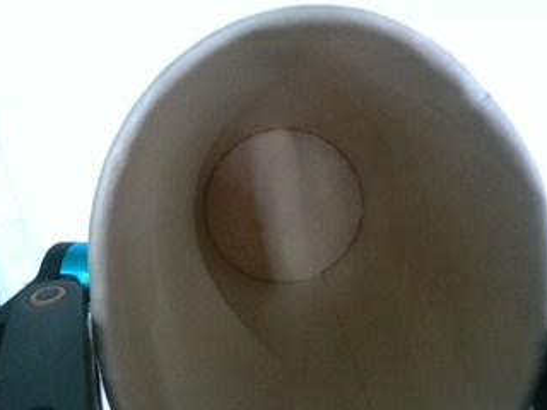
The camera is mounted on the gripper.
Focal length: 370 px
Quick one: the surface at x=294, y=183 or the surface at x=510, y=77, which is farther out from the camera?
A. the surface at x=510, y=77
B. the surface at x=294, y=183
A
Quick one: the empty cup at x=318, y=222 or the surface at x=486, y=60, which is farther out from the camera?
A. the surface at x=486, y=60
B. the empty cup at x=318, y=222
A
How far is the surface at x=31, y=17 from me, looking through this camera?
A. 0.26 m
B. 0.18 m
B
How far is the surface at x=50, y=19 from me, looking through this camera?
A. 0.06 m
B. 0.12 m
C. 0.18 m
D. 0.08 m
C
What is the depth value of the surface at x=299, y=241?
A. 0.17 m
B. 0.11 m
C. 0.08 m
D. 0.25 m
A
